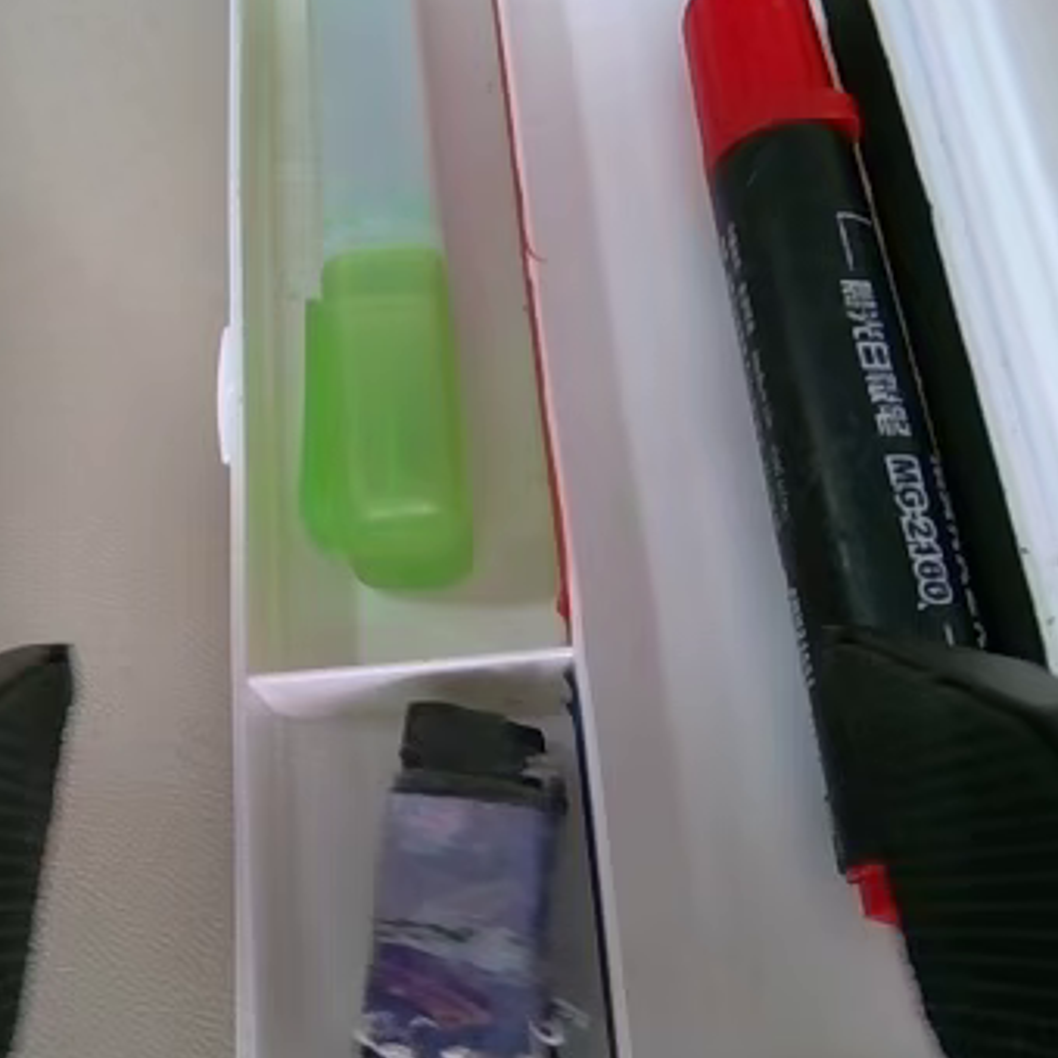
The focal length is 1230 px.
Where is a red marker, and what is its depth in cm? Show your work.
Pixel: (816, 384)
Edge pixels: (763, 448), (928, 417)
Span in pixels = √((928 − 763)² + (448 − 417)²) = 168 px
Real span ≈ 1.9 cm
Distance from the camera = focal length × real span ÷ span in pixels = 1230 × 1.9 ÷ 168 = 13.9 cm
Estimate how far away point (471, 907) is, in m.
0.124
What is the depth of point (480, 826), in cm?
12.7
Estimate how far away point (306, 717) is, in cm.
15.6
